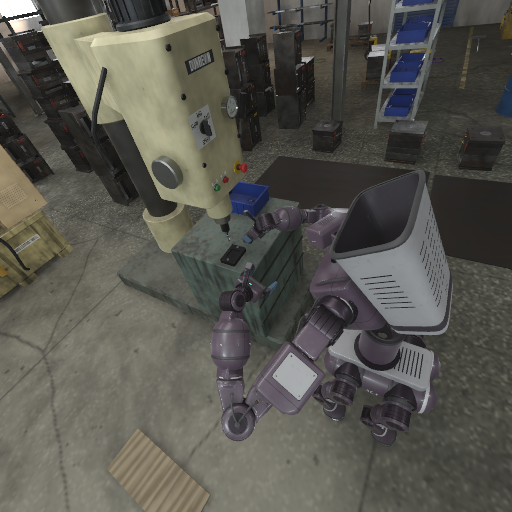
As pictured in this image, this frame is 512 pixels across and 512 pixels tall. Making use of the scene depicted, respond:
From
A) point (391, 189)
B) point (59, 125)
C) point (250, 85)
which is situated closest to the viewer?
point (391, 189)

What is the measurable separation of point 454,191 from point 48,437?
13.107ft

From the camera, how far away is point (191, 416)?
176.5 cm

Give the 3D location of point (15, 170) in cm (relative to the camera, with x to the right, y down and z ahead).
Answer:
(-222.1, -79.0, 258.1)

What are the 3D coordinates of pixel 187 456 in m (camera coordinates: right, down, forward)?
(-0.397, 1.161, 1.619)

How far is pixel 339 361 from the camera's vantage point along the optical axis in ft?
4.312

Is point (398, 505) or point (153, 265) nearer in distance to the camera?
point (398, 505)

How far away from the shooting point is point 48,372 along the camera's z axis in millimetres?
2137

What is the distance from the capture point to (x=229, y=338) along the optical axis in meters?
0.832

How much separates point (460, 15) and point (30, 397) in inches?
458.27

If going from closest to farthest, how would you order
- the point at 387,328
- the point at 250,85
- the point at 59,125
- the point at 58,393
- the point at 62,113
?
1. the point at 387,328
2. the point at 58,393
3. the point at 62,113
4. the point at 250,85
5. the point at 59,125

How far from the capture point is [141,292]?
256.6cm

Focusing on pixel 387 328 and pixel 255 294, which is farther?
pixel 387 328

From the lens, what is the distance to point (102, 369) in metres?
2.086

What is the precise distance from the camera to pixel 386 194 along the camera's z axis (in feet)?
2.993

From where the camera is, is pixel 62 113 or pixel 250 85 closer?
pixel 62 113

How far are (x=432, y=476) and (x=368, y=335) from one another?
94.2 centimetres

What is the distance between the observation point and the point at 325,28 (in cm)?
896.1

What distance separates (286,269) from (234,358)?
110.2 centimetres

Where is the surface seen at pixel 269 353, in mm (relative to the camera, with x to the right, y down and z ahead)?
(95, 689, 1976)

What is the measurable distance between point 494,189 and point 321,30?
30.247ft

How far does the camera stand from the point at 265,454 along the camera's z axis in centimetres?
156.9

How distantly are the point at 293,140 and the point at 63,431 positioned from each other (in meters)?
4.226
